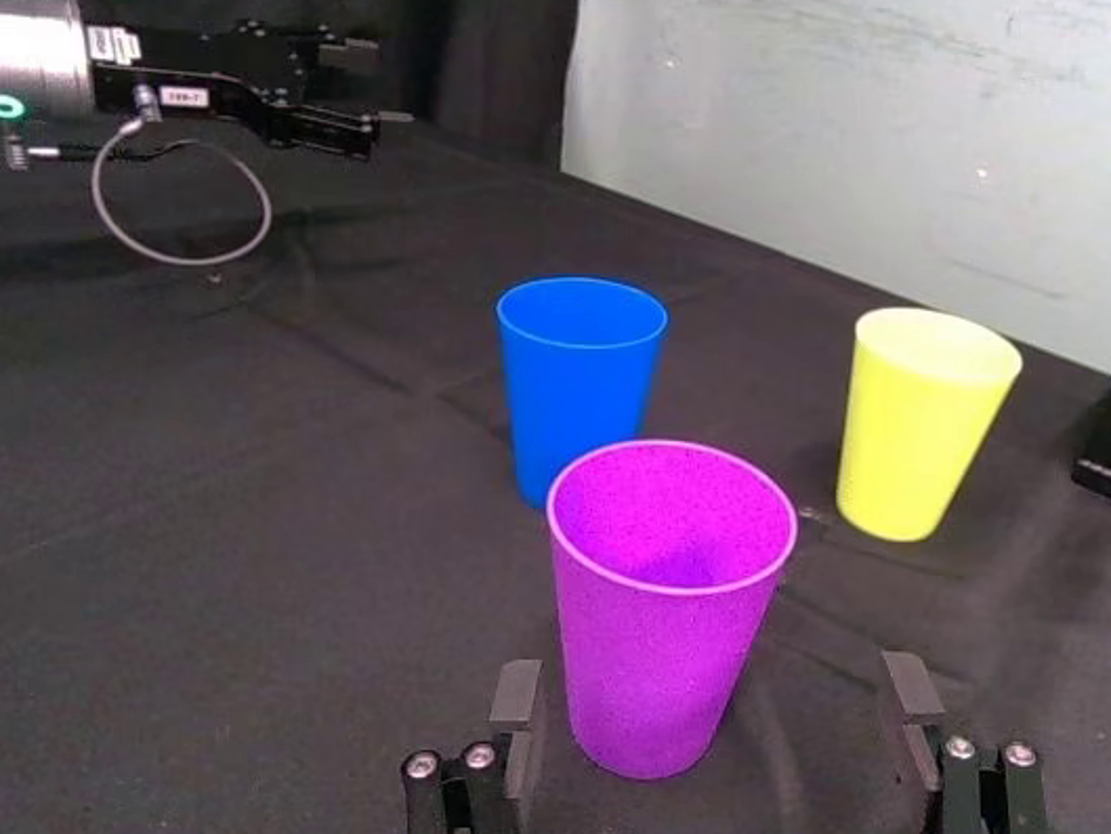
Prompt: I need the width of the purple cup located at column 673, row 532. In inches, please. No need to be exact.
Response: Around 2in.

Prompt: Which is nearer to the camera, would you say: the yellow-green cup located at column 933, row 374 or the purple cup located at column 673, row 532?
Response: The purple cup.

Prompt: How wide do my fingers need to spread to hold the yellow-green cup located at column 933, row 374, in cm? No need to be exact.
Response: Around 5cm.

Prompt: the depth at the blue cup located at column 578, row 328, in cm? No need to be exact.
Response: Around 35cm.

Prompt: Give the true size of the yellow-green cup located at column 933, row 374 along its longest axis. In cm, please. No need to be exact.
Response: Around 9cm.

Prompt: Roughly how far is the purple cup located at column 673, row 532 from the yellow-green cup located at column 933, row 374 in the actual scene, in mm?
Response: Around 114mm.

